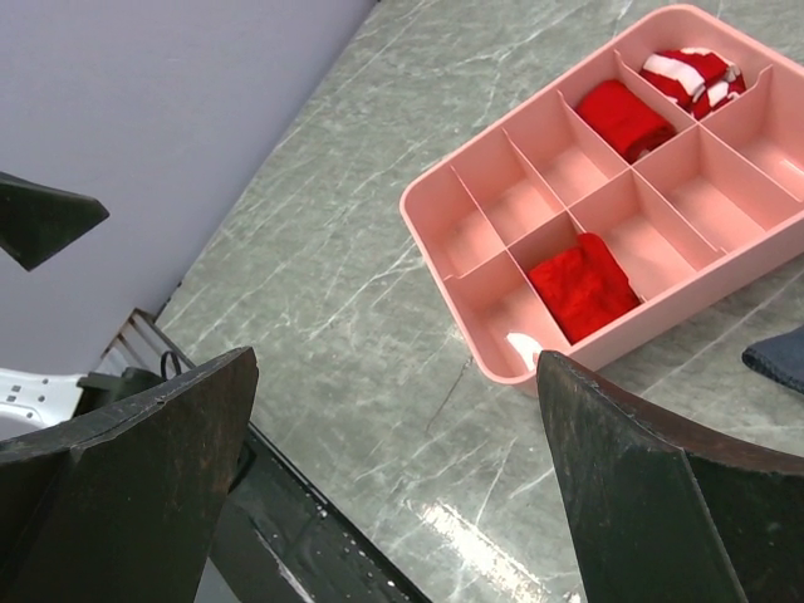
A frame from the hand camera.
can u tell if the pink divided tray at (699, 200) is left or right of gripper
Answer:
right
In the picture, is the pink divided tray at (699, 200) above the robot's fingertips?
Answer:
yes
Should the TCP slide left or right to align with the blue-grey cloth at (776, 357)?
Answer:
right
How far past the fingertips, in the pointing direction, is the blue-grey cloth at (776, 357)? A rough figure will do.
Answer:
10 centimeters
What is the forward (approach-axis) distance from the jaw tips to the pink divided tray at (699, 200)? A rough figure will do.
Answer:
26 centimeters
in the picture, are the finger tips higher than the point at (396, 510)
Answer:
yes
